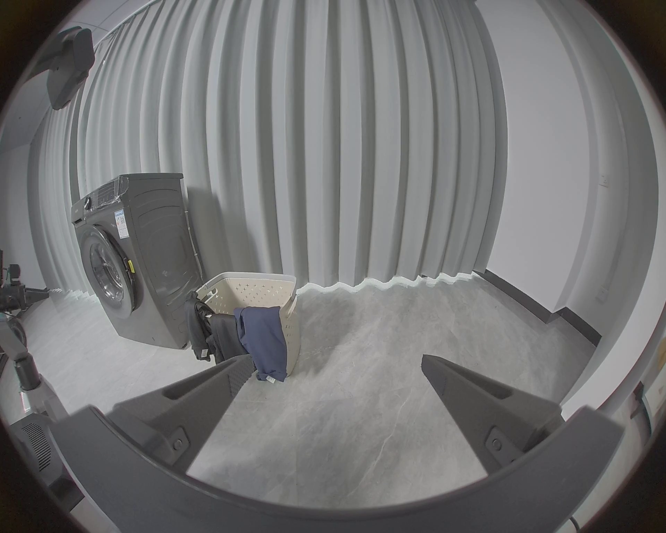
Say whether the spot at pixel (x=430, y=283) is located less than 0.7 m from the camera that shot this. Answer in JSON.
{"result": false}
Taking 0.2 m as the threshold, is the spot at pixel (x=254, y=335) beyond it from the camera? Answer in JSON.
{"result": true}
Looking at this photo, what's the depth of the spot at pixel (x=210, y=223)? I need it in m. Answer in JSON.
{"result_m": 1.004}
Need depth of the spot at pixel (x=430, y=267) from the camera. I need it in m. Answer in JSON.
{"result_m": 1.278}
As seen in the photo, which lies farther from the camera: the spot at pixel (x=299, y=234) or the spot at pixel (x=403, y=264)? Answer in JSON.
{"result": "spot at pixel (x=403, y=264)"}
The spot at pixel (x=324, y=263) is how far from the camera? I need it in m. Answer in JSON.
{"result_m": 1.164}
